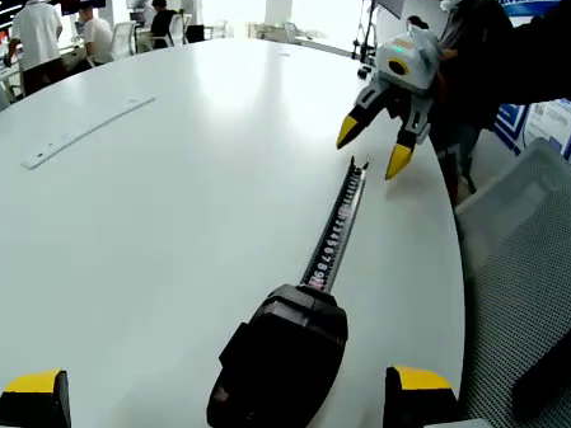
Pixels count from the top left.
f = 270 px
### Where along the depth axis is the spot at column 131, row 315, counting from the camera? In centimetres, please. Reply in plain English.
It's roughly 16.3 centimetres from the lens.

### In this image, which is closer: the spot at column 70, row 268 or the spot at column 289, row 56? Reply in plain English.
Looks like the spot at column 70, row 268.

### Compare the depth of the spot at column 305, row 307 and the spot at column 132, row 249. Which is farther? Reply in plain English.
The spot at column 132, row 249 lies farther out.

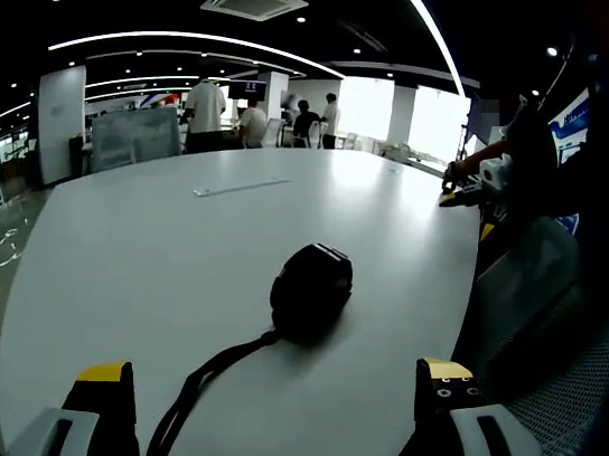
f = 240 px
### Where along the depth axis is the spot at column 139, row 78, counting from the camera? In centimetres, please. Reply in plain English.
It's roughly 430.4 centimetres from the lens.

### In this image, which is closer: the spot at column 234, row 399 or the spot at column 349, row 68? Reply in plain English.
Looks like the spot at column 234, row 399.

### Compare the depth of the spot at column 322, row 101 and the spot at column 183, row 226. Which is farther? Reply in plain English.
The spot at column 322, row 101 lies farther out.

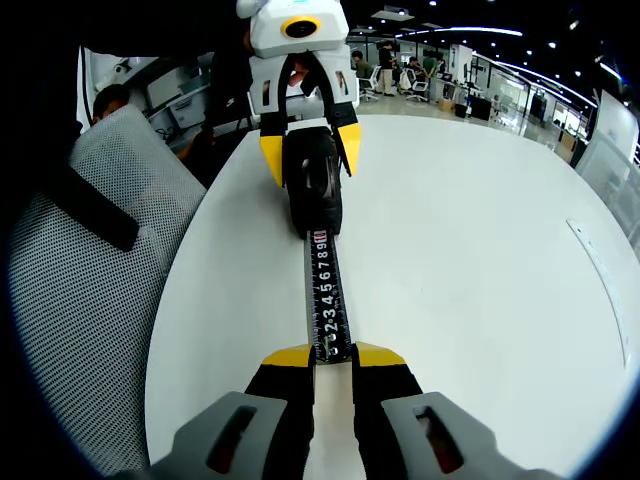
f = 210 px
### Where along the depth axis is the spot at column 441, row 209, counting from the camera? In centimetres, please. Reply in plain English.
It's roughly 21.1 centimetres from the lens.

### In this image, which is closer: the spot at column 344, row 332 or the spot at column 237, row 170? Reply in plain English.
Looks like the spot at column 344, row 332.

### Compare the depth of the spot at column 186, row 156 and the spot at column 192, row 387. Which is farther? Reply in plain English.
The spot at column 186, row 156 lies farther out.

